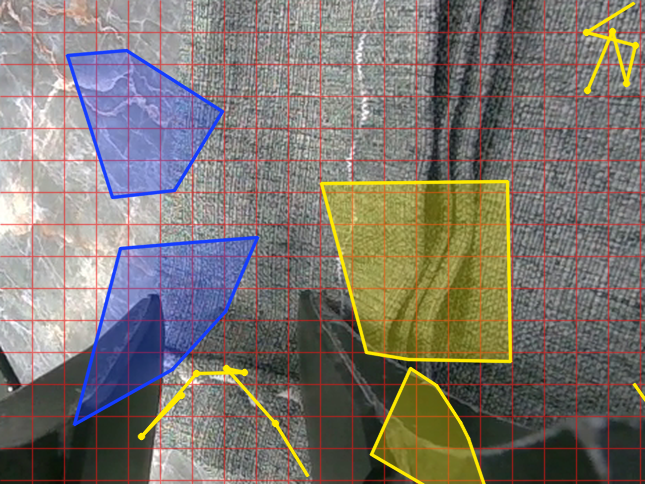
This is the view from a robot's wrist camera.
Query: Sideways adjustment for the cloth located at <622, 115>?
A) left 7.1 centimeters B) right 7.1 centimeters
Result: B
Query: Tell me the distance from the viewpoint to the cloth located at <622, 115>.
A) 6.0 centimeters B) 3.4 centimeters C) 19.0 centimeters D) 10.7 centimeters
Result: D
